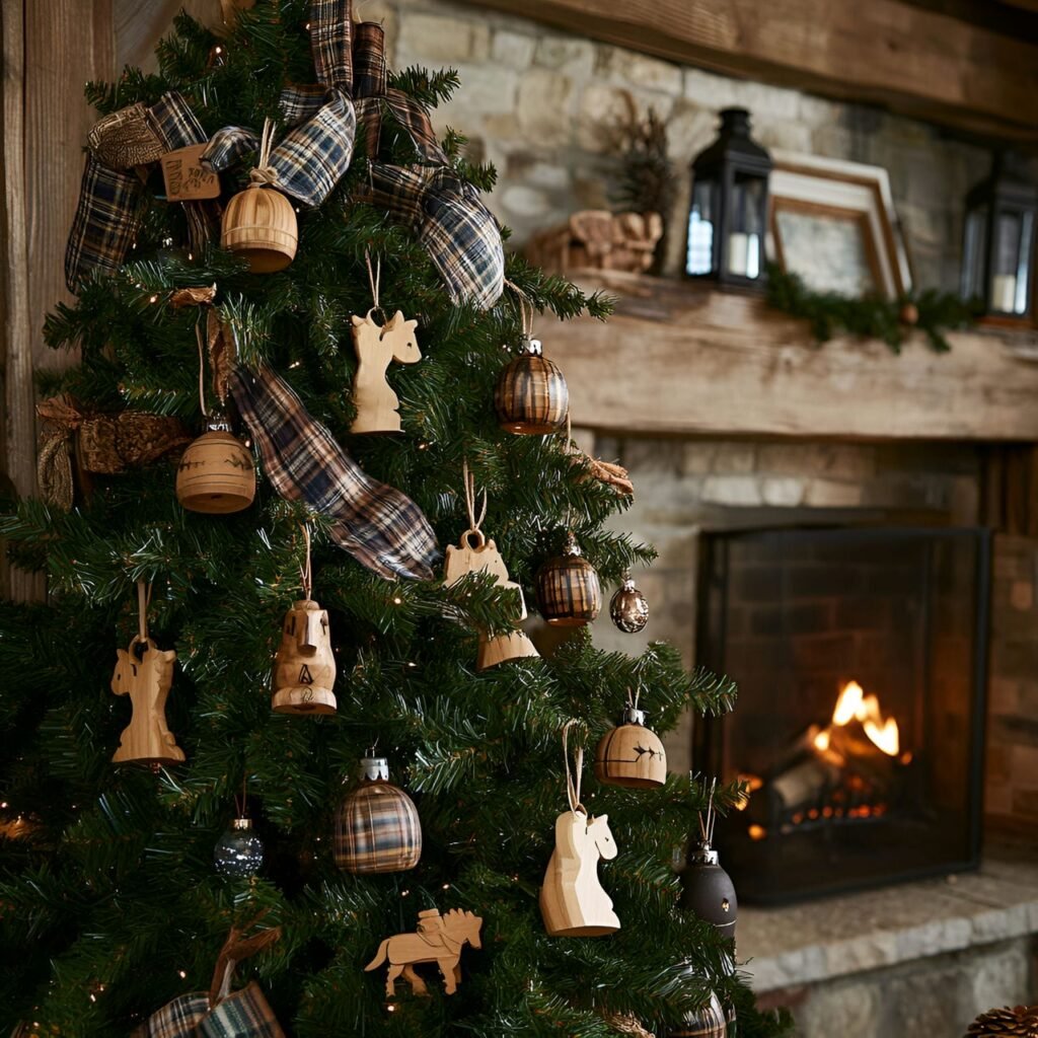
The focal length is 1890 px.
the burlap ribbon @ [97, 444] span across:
0.06 m.
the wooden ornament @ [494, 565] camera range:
1.29 m.
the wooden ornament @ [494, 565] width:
0.05 m.
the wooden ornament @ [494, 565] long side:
0.09 m.
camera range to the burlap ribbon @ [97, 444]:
1.33 m.
